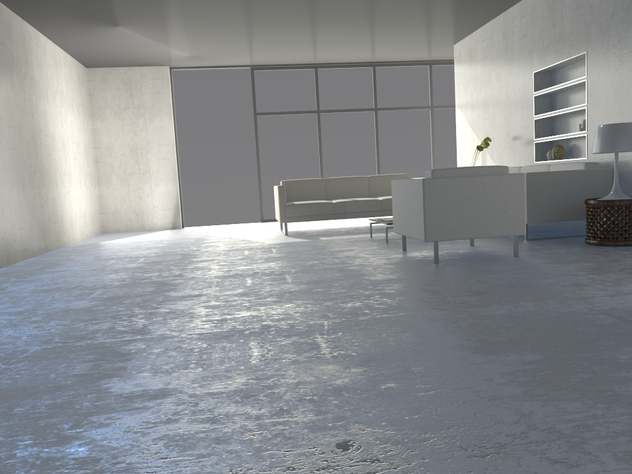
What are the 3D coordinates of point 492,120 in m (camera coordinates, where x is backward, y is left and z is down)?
(-7.00, -2.26, -1.50)

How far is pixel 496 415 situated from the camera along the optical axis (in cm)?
138

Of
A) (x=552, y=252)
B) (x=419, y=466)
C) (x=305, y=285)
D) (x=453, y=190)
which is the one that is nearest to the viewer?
(x=419, y=466)

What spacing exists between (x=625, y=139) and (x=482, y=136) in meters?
3.30

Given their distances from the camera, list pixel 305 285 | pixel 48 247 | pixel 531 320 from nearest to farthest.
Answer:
pixel 531 320 → pixel 305 285 → pixel 48 247

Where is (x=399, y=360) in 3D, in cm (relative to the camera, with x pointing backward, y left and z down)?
(-184, -28, 42)

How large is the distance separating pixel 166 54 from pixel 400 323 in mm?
6530

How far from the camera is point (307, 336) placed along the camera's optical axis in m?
2.19

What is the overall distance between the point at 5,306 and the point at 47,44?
457 centimetres

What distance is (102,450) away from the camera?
1.31 m

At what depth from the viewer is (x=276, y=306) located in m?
2.76

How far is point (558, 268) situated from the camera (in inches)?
132

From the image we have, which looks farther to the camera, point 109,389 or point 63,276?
point 63,276

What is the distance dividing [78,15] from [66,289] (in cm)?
357

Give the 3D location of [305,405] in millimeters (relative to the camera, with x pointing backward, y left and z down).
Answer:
(-1512, 30, 466)

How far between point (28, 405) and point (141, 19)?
5.38m

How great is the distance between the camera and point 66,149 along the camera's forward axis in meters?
6.97

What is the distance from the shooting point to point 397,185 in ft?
14.3

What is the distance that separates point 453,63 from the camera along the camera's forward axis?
9.14 m

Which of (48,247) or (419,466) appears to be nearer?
(419,466)

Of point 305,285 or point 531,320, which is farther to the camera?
point 305,285

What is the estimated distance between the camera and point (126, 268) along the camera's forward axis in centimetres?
446

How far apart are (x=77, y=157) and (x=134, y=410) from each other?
667 cm
